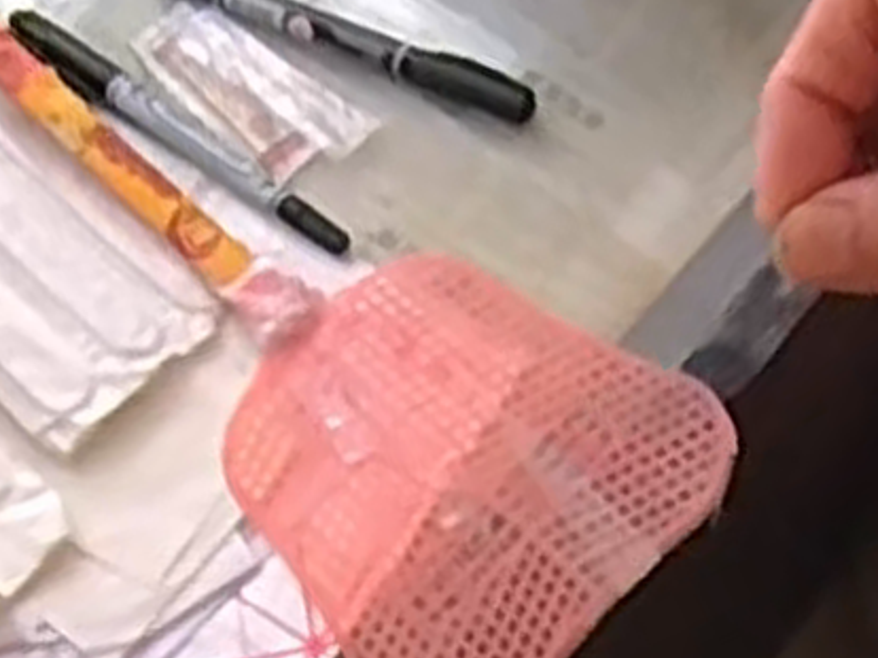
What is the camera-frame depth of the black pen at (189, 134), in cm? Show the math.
Edge pixels: (7, 17), (350, 254)
Physical size across the line of sight: about 13.0 cm
Size in the image = sqrt((350 - 7)^2 + (254 - 17)^2) = 417 px
Focal length: about 1690 px
Depth = focal length * physical size / size in the image = 1690 * 13.0 / 417 = 52.7 cm
